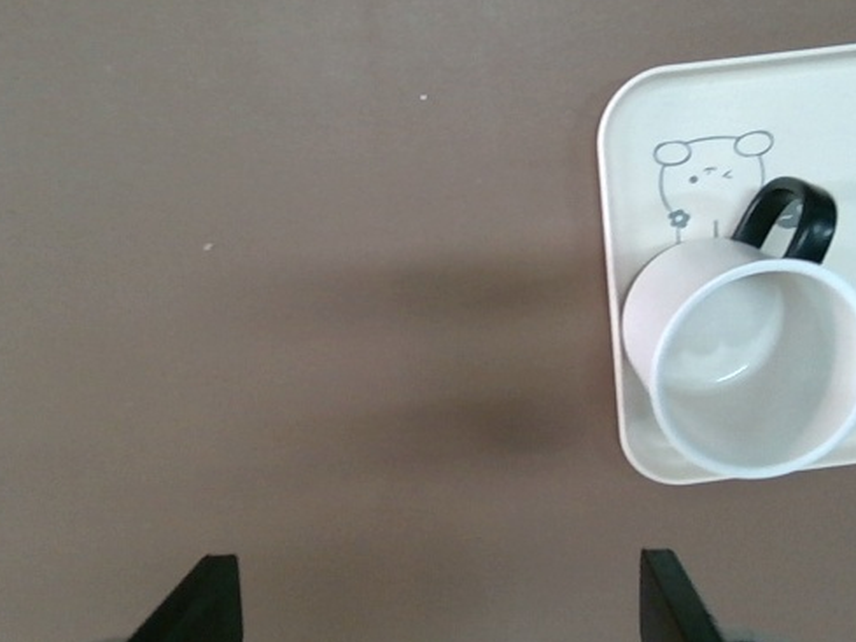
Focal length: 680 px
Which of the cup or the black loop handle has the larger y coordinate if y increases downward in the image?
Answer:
the cup
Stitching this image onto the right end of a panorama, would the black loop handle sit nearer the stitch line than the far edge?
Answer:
no
